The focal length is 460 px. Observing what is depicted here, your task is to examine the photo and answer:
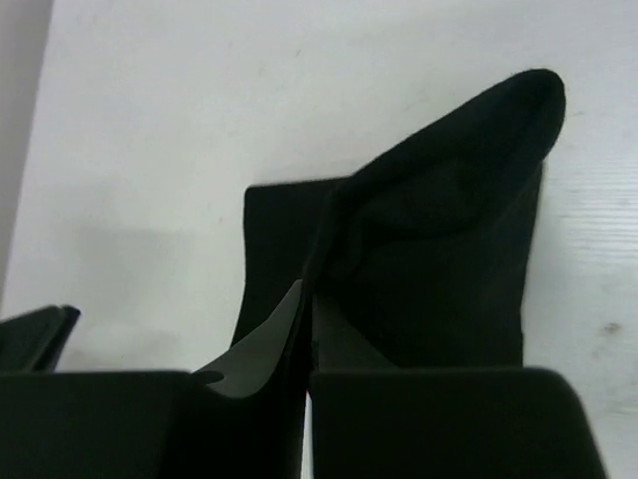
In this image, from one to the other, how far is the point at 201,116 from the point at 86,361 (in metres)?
0.304

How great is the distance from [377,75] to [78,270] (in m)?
0.418

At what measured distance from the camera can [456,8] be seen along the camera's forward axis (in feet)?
1.143

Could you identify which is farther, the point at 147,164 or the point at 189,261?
the point at 147,164

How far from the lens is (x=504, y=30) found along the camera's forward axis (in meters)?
0.328

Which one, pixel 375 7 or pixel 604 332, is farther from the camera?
pixel 375 7

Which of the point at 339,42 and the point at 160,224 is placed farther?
the point at 160,224

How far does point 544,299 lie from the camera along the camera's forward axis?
0.963 ft

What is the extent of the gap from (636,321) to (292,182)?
0.270 meters

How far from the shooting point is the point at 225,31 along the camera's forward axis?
476 millimetres

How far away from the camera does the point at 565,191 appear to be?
0.295 metres

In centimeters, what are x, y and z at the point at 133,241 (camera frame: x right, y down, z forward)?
(-20.4, 0.2, 50.5)

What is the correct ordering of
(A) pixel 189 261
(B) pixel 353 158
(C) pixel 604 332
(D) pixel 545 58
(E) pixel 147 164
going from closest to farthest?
(C) pixel 604 332
(D) pixel 545 58
(B) pixel 353 158
(A) pixel 189 261
(E) pixel 147 164

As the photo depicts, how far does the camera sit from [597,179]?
286mm

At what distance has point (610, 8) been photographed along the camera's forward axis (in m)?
0.294

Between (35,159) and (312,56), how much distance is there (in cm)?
45.5

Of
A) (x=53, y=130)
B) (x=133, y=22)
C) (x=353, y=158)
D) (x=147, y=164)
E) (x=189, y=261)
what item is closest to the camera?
(x=353, y=158)

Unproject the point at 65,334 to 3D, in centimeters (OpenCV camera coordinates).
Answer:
(-18.4, 6.9, 33.3)

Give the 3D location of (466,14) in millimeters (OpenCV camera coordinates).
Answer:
(114, -174, 344)

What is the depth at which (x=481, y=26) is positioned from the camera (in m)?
0.336

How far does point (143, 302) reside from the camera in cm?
48.5

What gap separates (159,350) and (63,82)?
0.416 metres

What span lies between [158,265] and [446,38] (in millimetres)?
349
